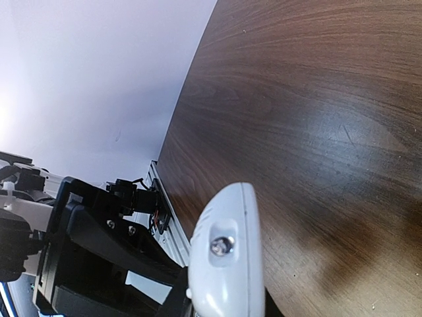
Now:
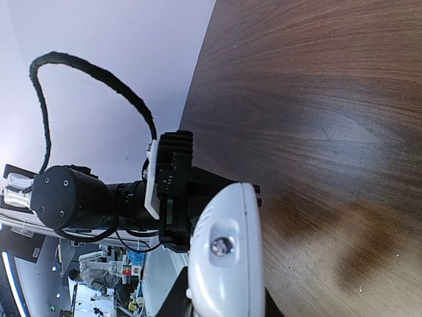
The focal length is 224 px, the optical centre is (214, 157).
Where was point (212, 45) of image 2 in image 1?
[218, 28]
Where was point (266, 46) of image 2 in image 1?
[281, 33]
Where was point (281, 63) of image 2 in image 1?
[299, 53]
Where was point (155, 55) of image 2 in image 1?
[155, 33]
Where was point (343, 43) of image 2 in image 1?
[374, 41]
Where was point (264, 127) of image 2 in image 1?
[274, 120]
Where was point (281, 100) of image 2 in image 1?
[296, 93]
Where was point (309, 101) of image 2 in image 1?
[331, 97]
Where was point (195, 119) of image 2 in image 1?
[193, 103]
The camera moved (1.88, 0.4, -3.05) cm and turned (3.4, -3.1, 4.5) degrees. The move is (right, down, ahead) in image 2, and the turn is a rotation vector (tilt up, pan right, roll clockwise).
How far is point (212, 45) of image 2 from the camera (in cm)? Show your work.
In image 1: (218, 28)
Lens distortion: too large to triangulate
Depth by eye ≈ 56.5 cm
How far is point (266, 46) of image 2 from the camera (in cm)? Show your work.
In image 1: (281, 33)
Lens distortion: too large to triangulate
Depth by eye ≈ 32.2 cm
